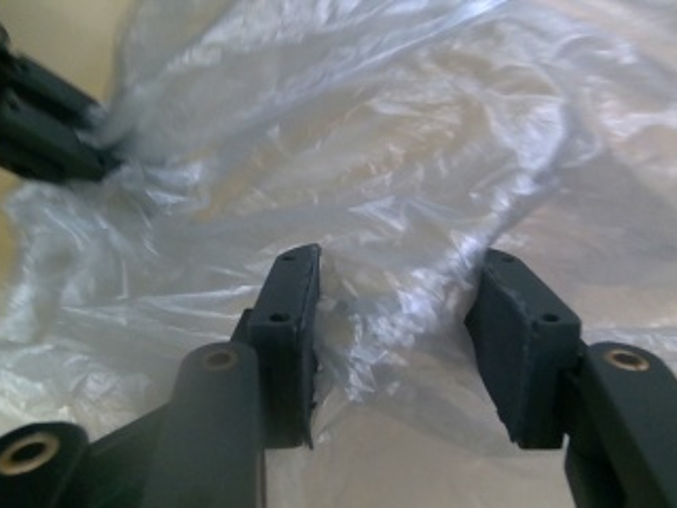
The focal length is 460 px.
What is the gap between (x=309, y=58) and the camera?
150 mm

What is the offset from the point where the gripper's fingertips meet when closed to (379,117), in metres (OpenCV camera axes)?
(0.000, -0.046, 0.021)

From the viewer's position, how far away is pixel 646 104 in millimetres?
131

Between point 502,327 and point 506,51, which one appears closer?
point 502,327

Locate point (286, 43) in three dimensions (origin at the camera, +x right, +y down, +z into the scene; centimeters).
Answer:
(-1.7, -7.1, 15.4)

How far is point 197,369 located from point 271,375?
0.53 inches

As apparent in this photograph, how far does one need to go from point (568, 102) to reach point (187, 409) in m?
0.12

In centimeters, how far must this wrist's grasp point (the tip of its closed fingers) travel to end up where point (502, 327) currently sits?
3.5

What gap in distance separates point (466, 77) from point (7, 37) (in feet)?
0.46

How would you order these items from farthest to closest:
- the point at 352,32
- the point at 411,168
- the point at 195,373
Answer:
the point at 352,32, the point at 411,168, the point at 195,373

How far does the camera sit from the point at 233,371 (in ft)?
0.21

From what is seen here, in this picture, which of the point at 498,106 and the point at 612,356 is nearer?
the point at 612,356

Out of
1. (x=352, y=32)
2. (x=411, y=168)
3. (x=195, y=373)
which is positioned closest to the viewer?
(x=195, y=373)

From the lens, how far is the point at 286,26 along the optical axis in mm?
156

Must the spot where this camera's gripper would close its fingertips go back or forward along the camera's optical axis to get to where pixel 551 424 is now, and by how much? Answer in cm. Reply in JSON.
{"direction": "back", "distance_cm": 3.9}

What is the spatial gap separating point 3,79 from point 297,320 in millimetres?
127

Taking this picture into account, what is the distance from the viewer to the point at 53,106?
148mm

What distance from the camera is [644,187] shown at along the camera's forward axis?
124 mm

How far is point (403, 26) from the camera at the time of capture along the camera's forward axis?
14.8 cm

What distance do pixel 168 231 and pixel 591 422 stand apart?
13.3cm

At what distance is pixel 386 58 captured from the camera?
0.14 metres

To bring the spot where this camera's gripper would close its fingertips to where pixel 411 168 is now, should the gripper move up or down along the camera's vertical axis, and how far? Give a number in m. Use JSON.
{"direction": "up", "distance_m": 0.029}

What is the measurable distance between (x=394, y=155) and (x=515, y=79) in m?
0.04

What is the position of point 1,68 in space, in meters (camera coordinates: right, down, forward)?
(-0.099, -0.054, 0.137)

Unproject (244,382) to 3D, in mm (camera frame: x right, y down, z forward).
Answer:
(-13, 17, 62)

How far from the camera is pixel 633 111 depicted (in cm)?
13.0
